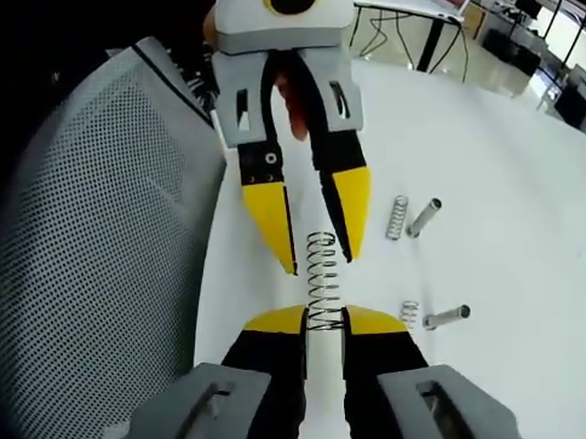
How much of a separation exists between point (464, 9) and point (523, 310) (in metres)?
0.589

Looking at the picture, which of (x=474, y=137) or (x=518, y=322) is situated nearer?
(x=518, y=322)

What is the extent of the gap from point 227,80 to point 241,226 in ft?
0.516

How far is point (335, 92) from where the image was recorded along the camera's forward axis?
13.1 centimetres

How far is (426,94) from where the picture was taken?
397 millimetres

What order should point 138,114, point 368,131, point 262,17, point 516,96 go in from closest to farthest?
point 262,17 → point 138,114 → point 368,131 → point 516,96

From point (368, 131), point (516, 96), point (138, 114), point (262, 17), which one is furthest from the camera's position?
point (516, 96)

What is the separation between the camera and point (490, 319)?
7.83 inches

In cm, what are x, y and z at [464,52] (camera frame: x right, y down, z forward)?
(238.7, -232.8, 243.5)

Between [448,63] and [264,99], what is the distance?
3126 millimetres

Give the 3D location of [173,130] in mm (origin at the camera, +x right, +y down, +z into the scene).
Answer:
(-127, -90, 237)

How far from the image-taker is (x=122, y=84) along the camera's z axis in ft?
0.541

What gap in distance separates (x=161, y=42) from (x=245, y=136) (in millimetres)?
183

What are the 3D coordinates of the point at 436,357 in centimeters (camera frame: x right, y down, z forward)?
(12.9, 13.3, 18.7)

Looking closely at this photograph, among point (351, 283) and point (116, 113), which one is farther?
point (351, 283)

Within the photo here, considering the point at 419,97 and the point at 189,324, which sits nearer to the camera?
the point at 189,324

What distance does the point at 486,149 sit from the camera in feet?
1.082

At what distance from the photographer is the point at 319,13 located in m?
0.099

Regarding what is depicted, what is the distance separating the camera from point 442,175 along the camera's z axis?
0.296 m

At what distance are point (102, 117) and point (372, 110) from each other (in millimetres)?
358

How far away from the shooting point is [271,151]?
0.418ft

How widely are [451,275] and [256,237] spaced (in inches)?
8.09

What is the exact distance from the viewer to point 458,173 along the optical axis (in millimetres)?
299
